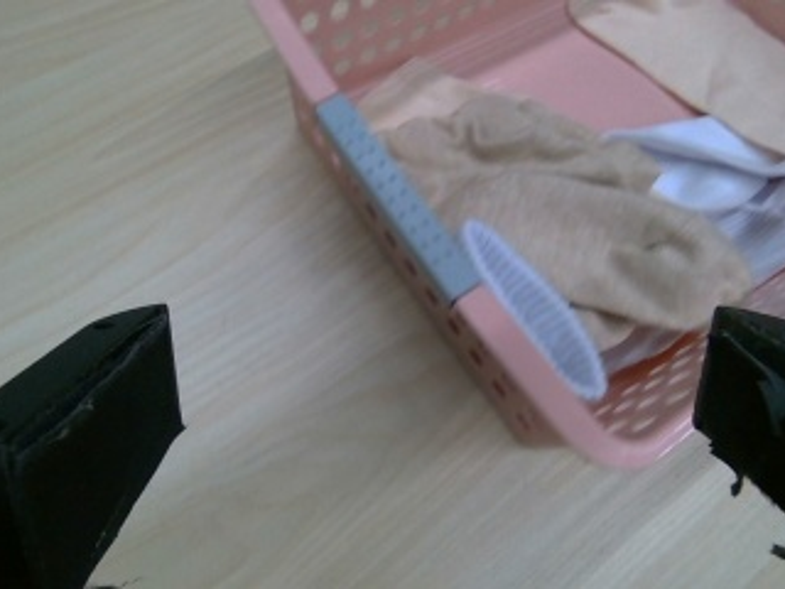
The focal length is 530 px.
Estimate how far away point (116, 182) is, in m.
0.251
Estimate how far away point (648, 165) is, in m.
0.221
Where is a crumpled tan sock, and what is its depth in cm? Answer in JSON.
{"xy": [567, 229], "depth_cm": 21.1}
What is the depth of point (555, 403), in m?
0.145
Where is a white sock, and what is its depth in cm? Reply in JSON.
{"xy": [724, 173], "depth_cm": 24.0}
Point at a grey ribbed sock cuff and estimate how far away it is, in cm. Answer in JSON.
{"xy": [536, 307], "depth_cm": 17.0}
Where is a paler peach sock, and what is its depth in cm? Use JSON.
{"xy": [751, 67], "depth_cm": 29.5}
